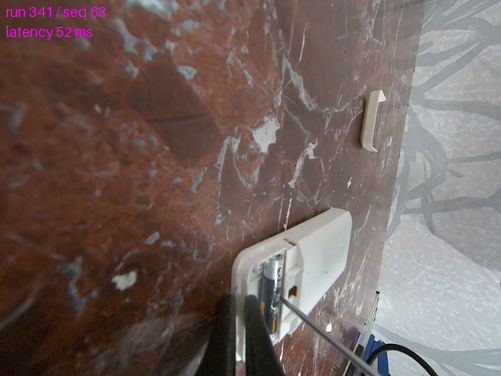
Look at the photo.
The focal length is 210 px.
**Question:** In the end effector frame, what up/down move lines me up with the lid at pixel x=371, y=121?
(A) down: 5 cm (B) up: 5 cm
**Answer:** (B) up: 5 cm

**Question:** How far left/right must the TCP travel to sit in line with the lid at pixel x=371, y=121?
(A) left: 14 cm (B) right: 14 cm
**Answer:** (B) right: 14 cm

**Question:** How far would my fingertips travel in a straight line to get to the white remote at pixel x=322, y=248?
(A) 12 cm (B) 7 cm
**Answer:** (B) 7 cm

